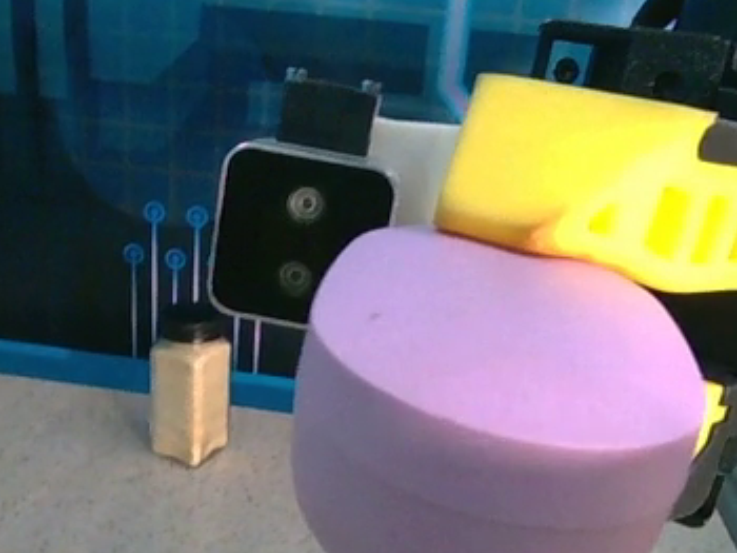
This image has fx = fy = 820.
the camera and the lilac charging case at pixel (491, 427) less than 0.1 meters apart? yes
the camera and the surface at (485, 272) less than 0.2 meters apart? yes
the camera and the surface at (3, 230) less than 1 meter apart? yes
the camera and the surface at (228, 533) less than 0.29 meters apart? no
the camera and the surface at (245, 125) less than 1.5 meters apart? yes
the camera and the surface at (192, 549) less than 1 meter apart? yes
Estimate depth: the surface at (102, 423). 0.598 meters
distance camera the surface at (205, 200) 0.670 meters
